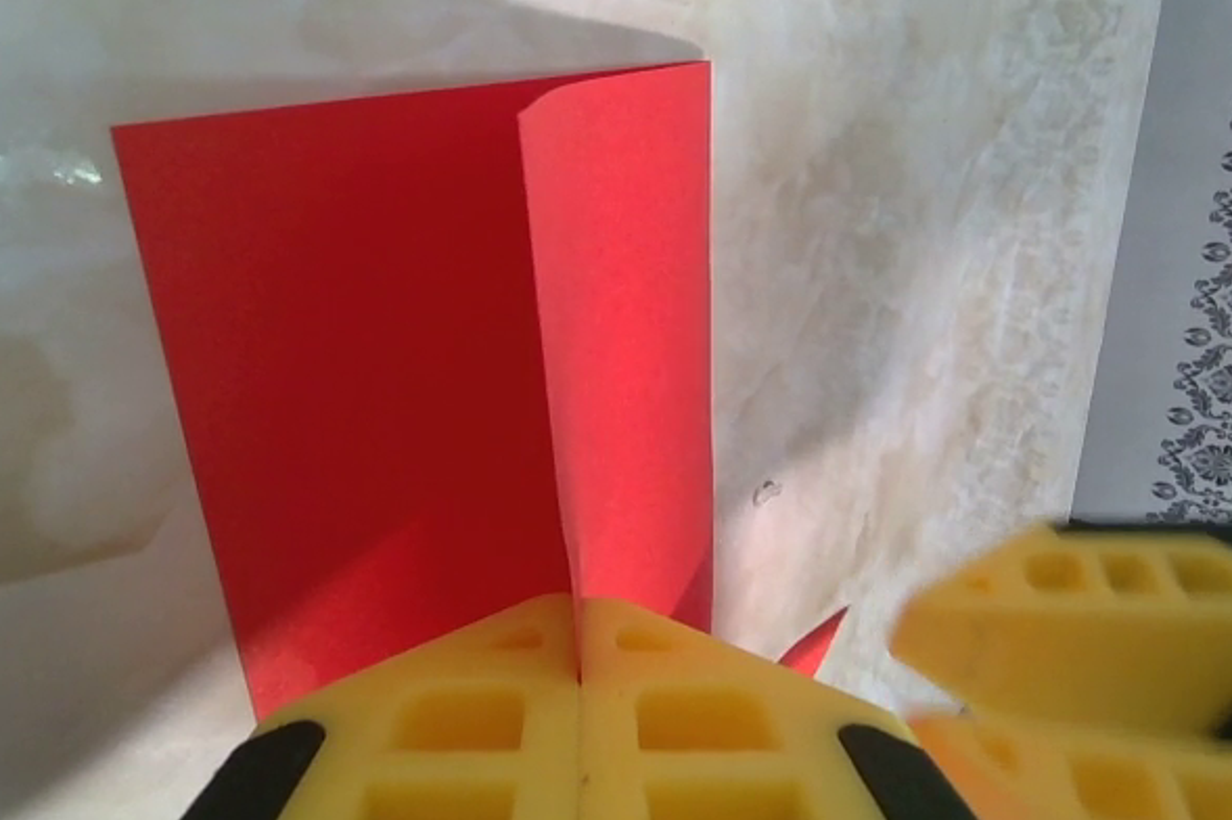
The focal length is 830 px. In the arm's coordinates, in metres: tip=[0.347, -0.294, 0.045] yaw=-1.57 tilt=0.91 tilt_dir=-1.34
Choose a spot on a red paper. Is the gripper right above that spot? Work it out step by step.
Red paper: pixel (350, 373)
Where the gripper would land: (417, 554)
Error right in the picture ≈ -0.009 m
Error up in the picture ≈ 0.028 m
Picture right, in the arm's axes = (cos(yaw), sin(yaw)) = (cos(-1.57), sin(-1.57)) = (0.001, -1.000)
Picture up, in the arm's axes = (-sin(yaw), cos(yaw)) = (1.000, 0.001)
Move = error right · picture right + error up · picture up = -0.009 · (0.001, -1.000) + 0.028 · (1.000, 0.001) = (0.028, 0.009) m
Target = tip + move = (0.347, -0.294) + (0.028, 0.009) = (0.375, -0.285) m
Length of the move = √(0.028² + 0.009²) = 0.029 m
Lined up (within 0.02 m)? 0.029 ≥ 0.02, so no
